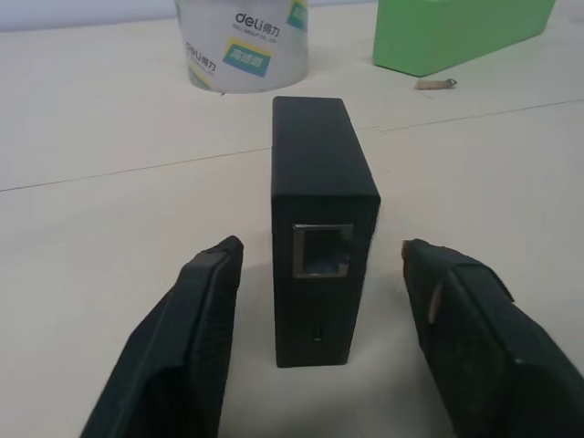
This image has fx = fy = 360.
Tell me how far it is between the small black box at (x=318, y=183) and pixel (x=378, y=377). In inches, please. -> 2.1 inches
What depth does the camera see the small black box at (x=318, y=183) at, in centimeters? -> 7.4 centimeters
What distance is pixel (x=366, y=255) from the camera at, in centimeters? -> 7.9 centimeters
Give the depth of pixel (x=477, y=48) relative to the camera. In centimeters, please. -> 30.0 centimeters
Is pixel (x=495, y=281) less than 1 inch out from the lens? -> no
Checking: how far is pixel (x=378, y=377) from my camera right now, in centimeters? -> 9.2 centimeters
